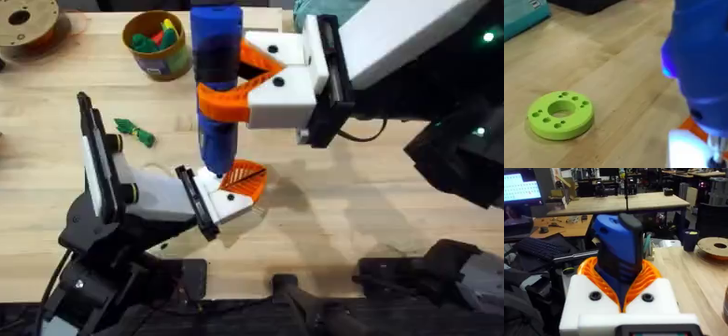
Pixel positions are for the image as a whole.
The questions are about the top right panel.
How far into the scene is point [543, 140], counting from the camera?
37.8 cm

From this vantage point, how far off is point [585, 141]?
37.6 cm

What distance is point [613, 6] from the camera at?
79.7 cm

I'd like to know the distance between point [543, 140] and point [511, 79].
15.8 cm

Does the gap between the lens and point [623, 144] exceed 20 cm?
Yes

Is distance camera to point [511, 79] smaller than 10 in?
No

